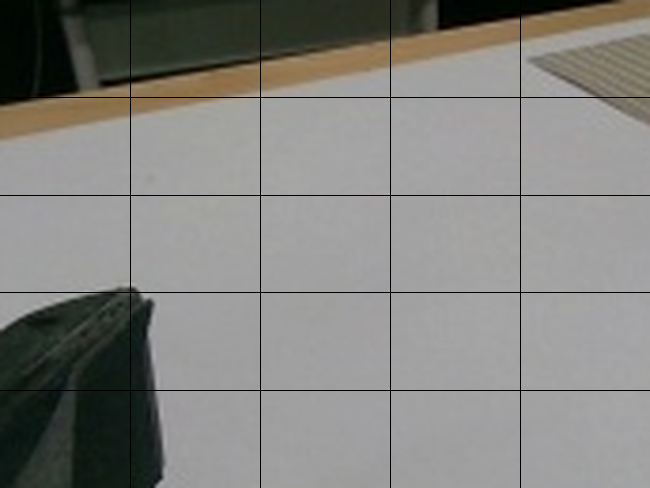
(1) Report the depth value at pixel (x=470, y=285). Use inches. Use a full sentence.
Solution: The distance between the lens and pixel (x=470, y=285) is 12.0 inches.
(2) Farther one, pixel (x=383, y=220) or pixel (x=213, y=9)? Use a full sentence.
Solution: Of pixel (x=383, y=220) and pixel (x=213, y=9), the one sitting further away is pixel (x=213, y=9).
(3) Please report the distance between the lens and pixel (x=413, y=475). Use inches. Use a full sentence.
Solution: In camera coordinates, pixel (x=413, y=475) has a depth of 9.0 inches.
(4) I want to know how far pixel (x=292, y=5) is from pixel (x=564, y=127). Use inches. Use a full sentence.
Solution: The direct distance between pixel (x=292, y=5) and pixel (x=564, y=127) works out to 57.6 inches.
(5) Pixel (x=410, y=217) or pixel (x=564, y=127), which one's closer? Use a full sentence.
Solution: Between pixel (x=564, y=127) and pixel (x=410, y=217), the one closer to the camera is pixel (x=410, y=217).
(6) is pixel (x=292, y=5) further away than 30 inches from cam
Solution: Yes.
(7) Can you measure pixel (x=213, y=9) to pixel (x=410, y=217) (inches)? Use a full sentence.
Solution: Going straight from pixel (x=213, y=9) to pixel (x=410, y=217) covers 59.0 inches.
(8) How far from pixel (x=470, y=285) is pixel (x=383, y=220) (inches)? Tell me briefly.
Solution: Straight-line distance, pixel (x=383, y=220) to pixel (x=470, y=285): 2.3 inches.
